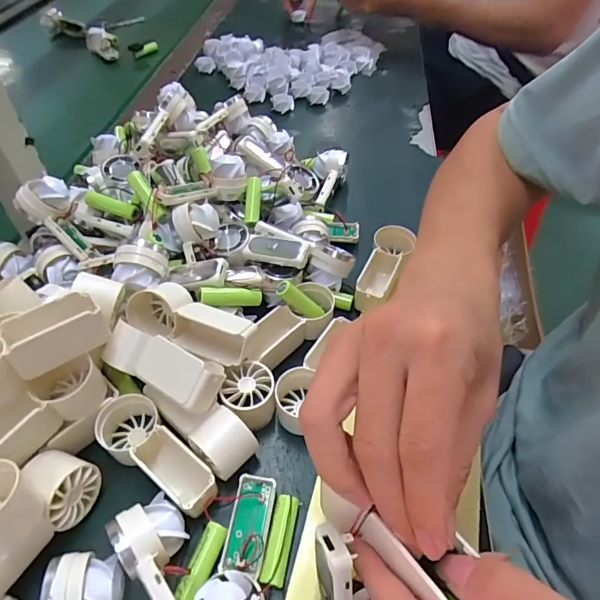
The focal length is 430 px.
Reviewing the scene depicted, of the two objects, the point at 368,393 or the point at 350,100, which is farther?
the point at 350,100

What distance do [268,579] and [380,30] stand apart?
94.8 centimetres

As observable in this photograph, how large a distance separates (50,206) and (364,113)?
0.440m

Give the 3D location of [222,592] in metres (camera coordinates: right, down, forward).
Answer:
(-0.041, 0.156, 0.231)

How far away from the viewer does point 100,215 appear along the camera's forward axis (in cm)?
41.4

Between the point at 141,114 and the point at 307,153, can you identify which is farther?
the point at 307,153

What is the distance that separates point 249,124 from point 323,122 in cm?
12.9

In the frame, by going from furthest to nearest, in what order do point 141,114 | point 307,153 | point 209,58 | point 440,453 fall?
point 209,58, point 307,153, point 141,114, point 440,453

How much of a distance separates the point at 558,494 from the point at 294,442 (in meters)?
0.188

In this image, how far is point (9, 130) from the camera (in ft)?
1.247

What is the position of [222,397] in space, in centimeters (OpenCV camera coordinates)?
(-5.4, 6.8, 30.2)

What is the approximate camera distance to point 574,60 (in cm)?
27.8

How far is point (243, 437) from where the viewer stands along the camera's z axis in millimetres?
286

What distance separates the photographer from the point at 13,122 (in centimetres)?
38.3

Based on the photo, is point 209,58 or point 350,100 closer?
point 350,100

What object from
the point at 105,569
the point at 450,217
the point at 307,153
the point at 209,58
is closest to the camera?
the point at 105,569

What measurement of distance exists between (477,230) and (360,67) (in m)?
0.557

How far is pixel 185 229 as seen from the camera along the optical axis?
37.3 centimetres

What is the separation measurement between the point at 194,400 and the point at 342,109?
50.8 centimetres

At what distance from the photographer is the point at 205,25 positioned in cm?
86.3

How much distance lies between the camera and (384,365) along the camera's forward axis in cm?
18.3

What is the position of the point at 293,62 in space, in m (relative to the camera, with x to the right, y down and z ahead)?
(-0.010, -0.376, 0.687)

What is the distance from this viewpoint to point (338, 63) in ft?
2.279
